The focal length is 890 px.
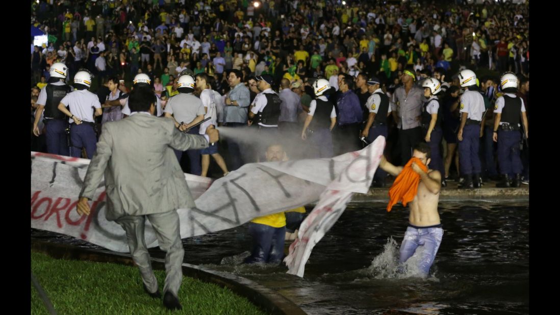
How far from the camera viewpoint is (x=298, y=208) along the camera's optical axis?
9.62 m

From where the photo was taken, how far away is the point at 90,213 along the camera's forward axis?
901cm

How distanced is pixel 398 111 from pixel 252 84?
103 inches

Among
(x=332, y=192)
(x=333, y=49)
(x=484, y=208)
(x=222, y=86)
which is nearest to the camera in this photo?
(x=332, y=192)

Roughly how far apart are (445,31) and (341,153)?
59.2ft

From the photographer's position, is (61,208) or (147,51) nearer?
(61,208)

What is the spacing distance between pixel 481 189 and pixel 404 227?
3.51 meters

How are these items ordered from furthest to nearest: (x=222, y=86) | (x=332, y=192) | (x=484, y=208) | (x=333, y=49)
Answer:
(x=333, y=49) → (x=222, y=86) → (x=484, y=208) → (x=332, y=192)

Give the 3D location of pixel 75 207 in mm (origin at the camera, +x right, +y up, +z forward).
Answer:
(-2107, -513, 9203)

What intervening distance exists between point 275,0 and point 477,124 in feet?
79.1

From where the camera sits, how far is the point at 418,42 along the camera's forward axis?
3139cm

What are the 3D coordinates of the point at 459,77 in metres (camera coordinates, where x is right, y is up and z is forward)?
(3.04, 1.36, 15.12)

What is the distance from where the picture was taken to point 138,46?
30.9 metres

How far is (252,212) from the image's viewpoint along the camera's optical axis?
28.2ft

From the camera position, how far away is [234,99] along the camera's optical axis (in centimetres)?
1521

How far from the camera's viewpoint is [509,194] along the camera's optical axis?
46.8ft

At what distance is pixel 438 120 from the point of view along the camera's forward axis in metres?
14.5

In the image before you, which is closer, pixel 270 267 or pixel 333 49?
pixel 270 267

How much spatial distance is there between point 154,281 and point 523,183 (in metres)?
9.64

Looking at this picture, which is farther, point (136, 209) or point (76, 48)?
point (76, 48)

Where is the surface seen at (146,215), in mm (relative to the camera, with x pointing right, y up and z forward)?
(-983, -430, 6574)

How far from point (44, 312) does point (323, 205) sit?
2885 mm

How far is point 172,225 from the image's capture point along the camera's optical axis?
6.54m
